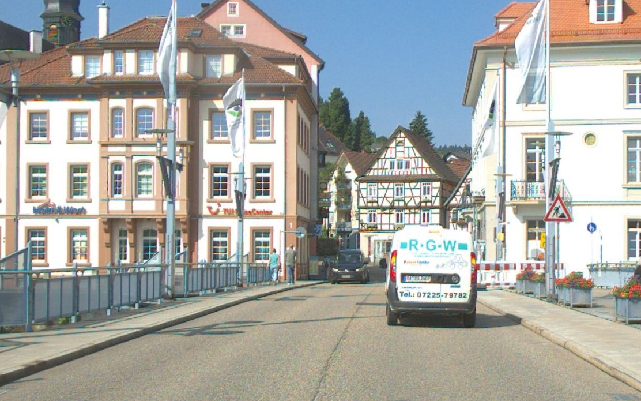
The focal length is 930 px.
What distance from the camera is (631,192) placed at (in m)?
41.1

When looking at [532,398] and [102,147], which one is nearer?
[532,398]

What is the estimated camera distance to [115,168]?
53920 mm

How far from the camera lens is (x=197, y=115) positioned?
2130 inches

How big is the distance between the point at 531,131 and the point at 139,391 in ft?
114

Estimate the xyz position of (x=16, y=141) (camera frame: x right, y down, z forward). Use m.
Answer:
(-17.48, -3.21, 55.45)

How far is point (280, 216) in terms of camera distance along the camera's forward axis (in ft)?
174

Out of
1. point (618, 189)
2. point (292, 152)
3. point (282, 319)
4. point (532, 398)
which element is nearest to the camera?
point (532, 398)

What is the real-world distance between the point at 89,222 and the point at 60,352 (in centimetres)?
4279

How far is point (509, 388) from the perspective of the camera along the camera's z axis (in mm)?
9972

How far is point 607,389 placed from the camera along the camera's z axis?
9.86 meters

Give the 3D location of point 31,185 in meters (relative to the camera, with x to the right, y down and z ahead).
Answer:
(-16.64, -0.79, 55.39)

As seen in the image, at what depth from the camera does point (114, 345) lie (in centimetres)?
1459

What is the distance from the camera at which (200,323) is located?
19.2m

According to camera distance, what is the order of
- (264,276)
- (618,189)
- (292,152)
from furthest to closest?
(292,152) > (264,276) > (618,189)

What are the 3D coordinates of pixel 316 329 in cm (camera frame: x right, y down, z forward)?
(-7, 230, 1737)

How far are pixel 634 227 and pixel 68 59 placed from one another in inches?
1387

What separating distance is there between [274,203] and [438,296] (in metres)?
36.1

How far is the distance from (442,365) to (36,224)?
153 feet

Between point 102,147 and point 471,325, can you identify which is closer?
point 471,325

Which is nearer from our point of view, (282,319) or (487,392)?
(487,392)

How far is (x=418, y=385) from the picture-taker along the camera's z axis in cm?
1021

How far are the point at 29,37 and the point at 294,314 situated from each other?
44698 mm
